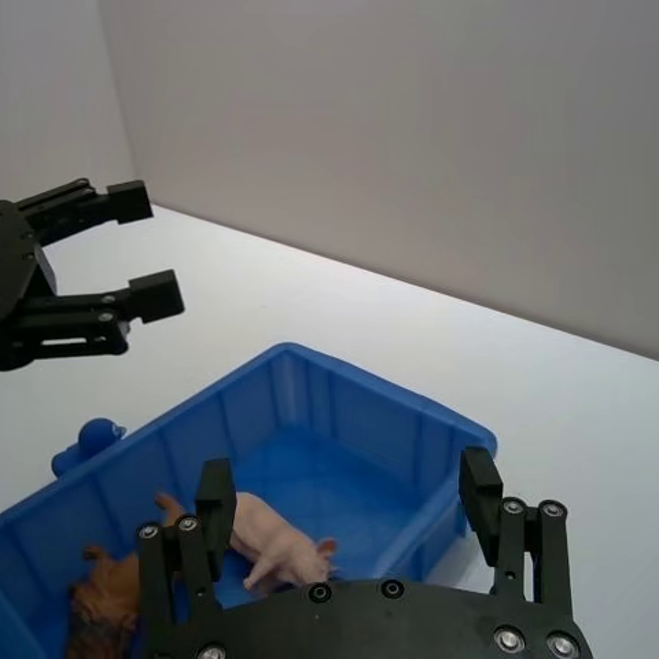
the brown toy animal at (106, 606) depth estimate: 265 mm
